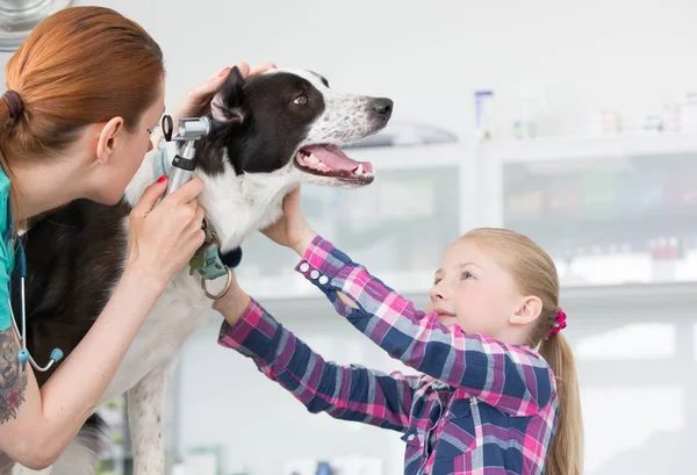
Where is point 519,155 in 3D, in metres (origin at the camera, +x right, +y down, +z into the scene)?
(0.54, -0.26, 3.01)

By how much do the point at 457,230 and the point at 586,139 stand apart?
1.62ft

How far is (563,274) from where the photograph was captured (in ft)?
9.69

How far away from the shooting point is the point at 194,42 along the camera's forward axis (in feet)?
11.8

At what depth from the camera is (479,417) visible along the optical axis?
4.70ft

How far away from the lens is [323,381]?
162 centimetres

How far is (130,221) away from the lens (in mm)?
1381

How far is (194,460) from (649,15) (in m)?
2.20

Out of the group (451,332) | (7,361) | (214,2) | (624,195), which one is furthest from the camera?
(214,2)

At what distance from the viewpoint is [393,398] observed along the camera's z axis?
1.66 m

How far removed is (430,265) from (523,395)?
5.53ft

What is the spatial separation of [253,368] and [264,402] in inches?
5.1

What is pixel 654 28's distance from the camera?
3.20m

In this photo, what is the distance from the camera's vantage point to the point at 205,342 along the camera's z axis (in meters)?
3.49

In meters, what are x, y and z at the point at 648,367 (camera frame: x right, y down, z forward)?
(1.00, 0.44, 3.17)

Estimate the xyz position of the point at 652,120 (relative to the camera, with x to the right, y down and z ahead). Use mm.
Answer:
(960, -371, 2996)

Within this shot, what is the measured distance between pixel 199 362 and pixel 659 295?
5.37 feet

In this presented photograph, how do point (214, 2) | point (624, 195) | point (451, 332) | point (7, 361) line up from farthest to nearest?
point (214, 2)
point (624, 195)
point (451, 332)
point (7, 361)

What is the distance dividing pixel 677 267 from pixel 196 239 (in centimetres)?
197

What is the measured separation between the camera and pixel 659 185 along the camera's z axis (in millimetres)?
2957

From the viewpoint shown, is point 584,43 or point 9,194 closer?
point 9,194

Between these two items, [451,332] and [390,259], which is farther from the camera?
[390,259]
